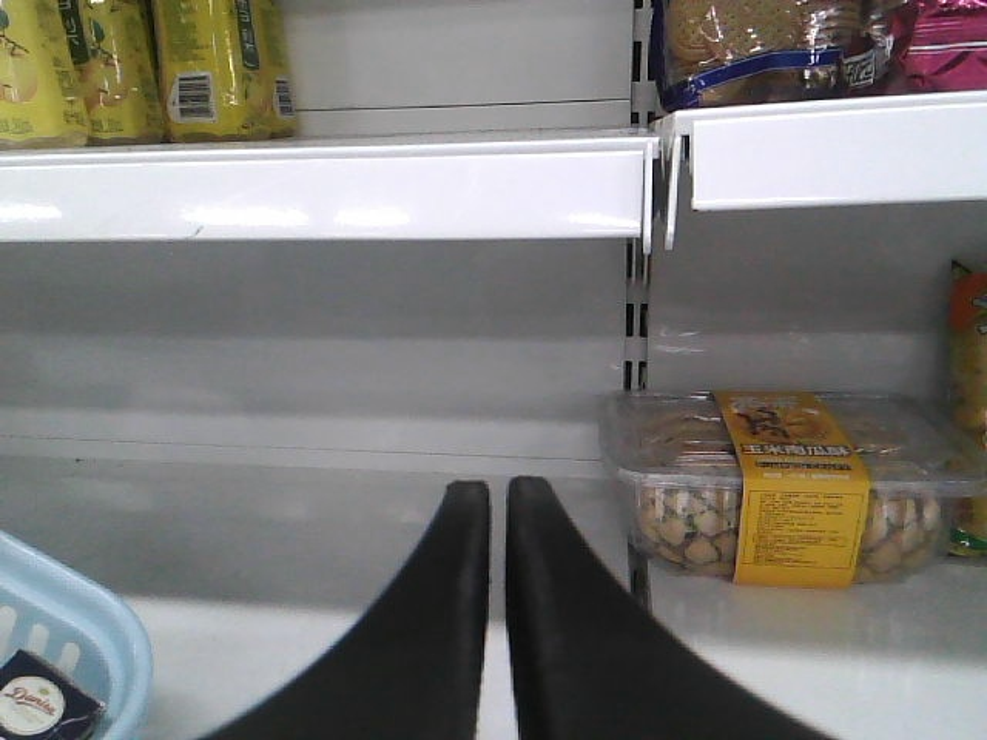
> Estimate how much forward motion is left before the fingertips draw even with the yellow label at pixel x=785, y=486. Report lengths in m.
0.303
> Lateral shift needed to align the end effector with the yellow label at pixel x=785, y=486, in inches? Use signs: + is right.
+7.1
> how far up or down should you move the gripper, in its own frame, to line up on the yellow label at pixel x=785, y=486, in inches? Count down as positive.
+6.8
